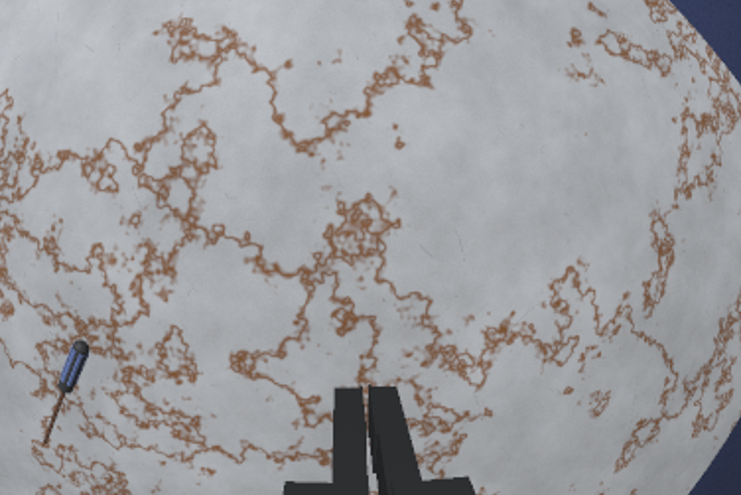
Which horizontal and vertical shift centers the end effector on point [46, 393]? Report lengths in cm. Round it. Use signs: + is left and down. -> (+20, +6)
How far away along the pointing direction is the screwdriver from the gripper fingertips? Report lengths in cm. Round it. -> 6
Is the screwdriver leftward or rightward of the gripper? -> left
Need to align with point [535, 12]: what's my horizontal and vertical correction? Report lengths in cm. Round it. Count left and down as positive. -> (-11, -18)
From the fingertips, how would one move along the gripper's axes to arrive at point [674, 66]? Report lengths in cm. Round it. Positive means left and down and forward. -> (-23, -17, +9)
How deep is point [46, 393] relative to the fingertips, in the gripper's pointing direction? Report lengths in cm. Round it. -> 7
